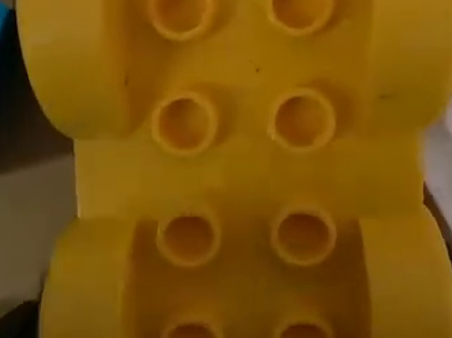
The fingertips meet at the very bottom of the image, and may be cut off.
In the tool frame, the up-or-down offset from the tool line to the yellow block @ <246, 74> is 5 centimeters up.
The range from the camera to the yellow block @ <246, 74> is 7 centimeters.
